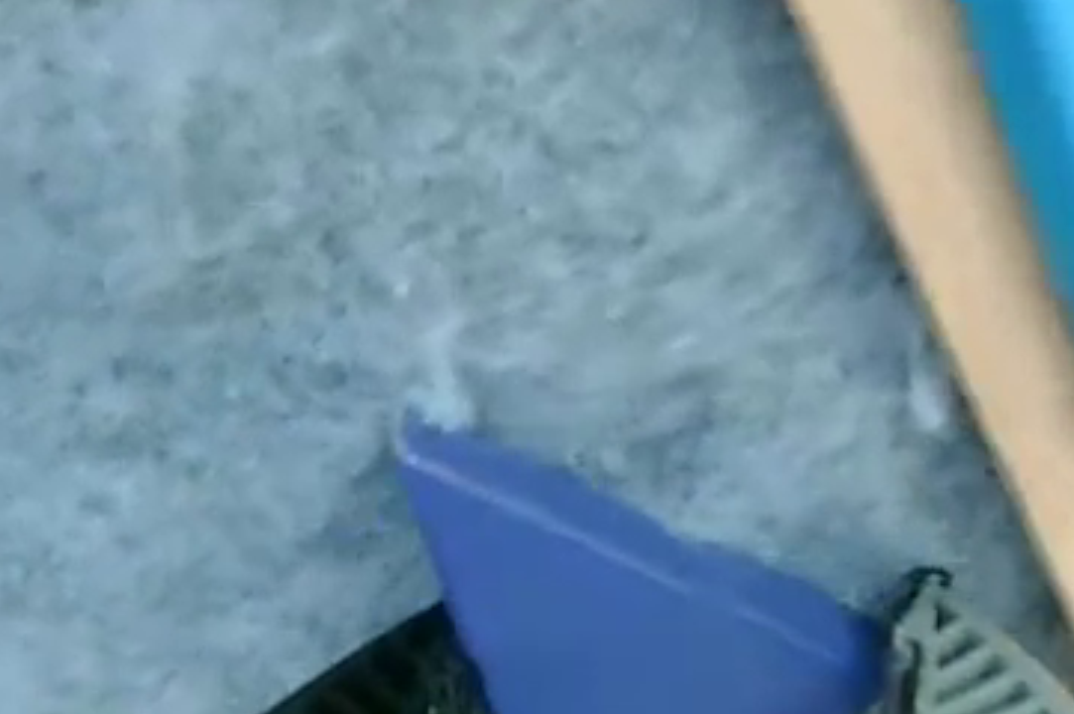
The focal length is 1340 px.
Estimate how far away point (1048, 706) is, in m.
0.102
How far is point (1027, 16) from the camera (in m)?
0.079
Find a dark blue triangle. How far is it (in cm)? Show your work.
Pixel: (673, 679)
Edges: (491, 708), (819, 592)
Span in the image = sqrt((819 - 491)^2 + (708 - 592)^2) = 348 px
True span ≈ 3.0 cm
Distance = focal length * true span / span in the image = 1340 * 3.0 / 348 = 11.6 cm
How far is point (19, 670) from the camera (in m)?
0.118
